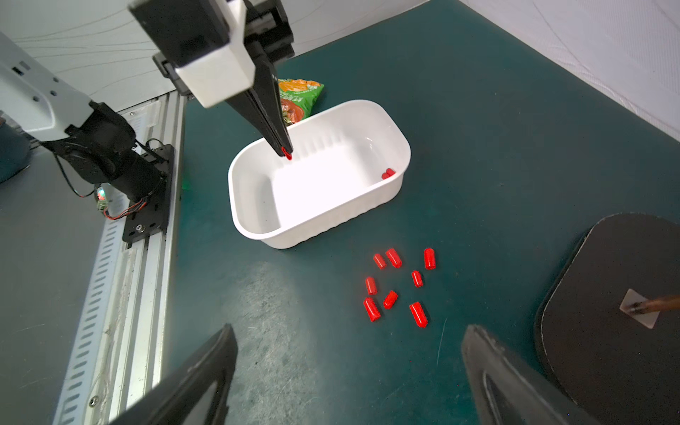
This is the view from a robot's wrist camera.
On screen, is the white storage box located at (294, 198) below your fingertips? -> no
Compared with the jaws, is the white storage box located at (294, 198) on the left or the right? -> left
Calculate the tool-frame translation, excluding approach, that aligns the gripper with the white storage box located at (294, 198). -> left: 88 millimetres, then down: 76 millimetres
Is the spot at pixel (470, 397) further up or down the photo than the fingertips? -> down
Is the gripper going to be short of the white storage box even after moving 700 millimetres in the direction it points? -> no
